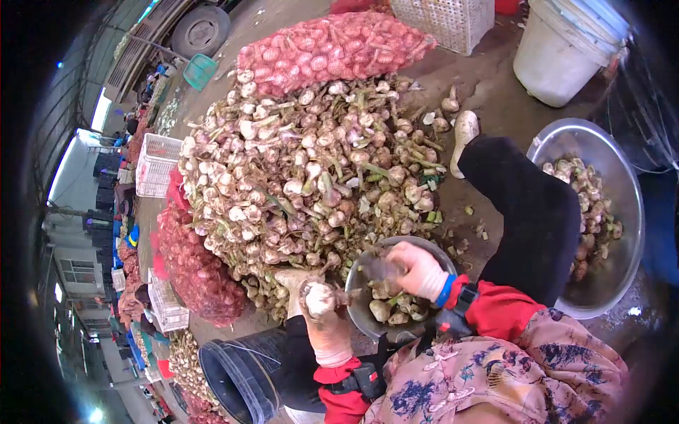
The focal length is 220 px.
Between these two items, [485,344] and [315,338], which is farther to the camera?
[315,338]

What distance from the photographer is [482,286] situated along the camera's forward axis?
1.061 ft

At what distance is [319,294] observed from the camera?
0.34m

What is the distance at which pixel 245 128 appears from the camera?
0.55m

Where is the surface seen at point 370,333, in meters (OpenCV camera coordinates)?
(0.033, 0.338, 0.580)

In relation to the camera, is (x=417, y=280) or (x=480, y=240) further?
(x=480, y=240)

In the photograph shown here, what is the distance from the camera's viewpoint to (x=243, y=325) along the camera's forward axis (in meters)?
1.03

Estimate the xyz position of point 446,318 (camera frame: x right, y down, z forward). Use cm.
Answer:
(14.6, 16.8, 31.8)

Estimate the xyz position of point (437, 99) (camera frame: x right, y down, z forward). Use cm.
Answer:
(29.3, -44.9, 70.5)

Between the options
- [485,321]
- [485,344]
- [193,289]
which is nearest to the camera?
[485,344]

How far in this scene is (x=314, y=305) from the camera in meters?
0.33

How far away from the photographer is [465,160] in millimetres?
518

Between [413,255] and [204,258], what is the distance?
85.1 cm

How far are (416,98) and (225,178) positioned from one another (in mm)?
723

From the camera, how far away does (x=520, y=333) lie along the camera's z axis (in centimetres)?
23.6

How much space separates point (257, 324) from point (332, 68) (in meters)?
1.20

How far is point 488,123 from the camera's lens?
2.198 ft

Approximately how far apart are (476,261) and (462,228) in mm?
123

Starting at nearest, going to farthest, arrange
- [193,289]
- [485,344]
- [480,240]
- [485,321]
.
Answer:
1. [485,344]
2. [485,321]
3. [480,240]
4. [193,289]

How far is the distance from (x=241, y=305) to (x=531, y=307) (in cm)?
104.2

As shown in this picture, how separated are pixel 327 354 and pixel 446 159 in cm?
66.3

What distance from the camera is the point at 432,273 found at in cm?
36.9
